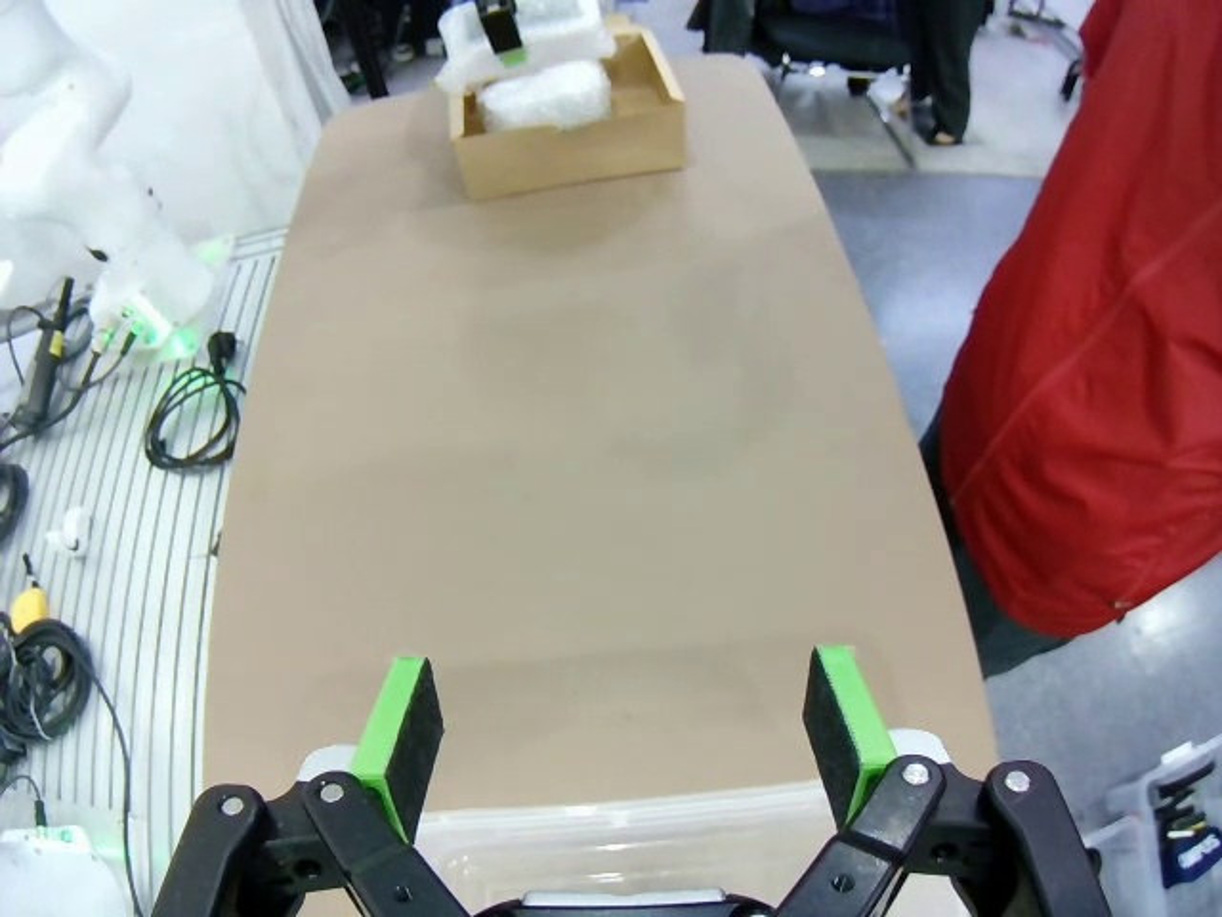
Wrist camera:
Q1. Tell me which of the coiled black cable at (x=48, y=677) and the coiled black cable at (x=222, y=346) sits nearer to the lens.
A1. coiled black cable at (x=48, y=677)

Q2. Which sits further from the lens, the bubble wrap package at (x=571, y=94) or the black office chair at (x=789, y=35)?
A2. black office chair

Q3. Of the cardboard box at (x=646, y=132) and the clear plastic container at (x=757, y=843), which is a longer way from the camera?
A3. cardboard box

